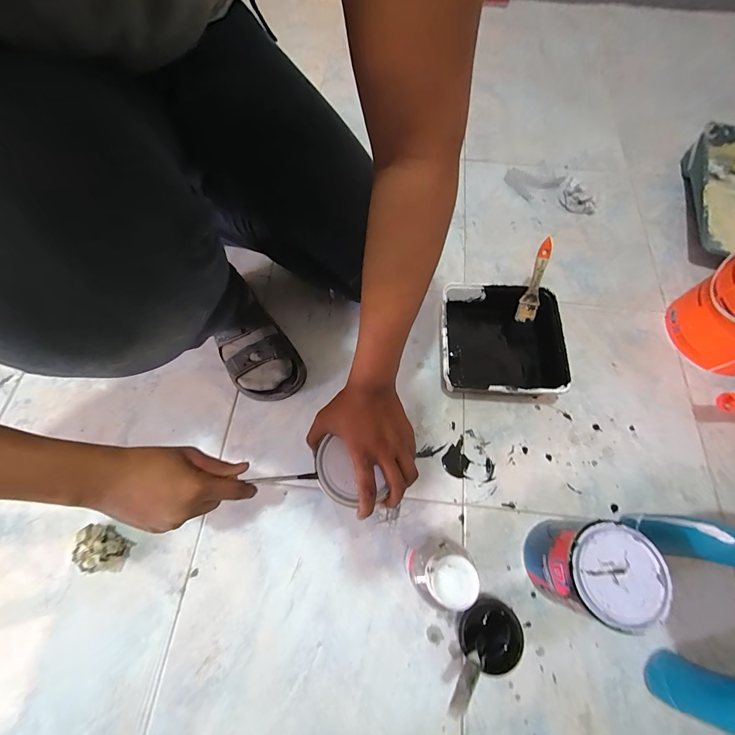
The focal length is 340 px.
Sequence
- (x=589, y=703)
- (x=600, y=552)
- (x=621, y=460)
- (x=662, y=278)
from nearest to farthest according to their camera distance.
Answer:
(x=600, y=552) → (x=589, y=703) → (x=621, y=460) → (x=662, y=278)

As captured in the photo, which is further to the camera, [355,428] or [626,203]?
[626,203]

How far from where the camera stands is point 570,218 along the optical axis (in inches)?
28.97

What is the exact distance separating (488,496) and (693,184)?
807 millimetres

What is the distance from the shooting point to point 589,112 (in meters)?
0.882

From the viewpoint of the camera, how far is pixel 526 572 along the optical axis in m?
0.482

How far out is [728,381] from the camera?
22.67 inches

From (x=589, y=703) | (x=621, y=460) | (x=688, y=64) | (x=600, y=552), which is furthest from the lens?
(x=688, y=64)

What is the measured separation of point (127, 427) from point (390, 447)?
0.451 meters

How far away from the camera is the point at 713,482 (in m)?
0.529

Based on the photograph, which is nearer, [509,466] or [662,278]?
[509,466]

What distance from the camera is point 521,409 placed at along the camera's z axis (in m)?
0.578

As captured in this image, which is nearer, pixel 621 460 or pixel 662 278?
pixel 621 460

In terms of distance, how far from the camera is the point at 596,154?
79.2cm

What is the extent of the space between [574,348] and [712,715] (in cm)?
48.8

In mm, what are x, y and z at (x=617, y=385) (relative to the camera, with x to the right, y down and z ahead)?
(437, 31, 594)

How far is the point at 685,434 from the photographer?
554 mm

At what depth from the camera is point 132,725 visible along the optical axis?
42.4 cm

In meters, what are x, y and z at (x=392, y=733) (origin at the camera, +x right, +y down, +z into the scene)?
(0.030, 0.451, 0.415)

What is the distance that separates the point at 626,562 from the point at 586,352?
0.365 m

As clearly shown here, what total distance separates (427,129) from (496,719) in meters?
0.650

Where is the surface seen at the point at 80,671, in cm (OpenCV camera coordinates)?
(-37.1, 39.3, 44.1)

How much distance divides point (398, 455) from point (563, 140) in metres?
0.889
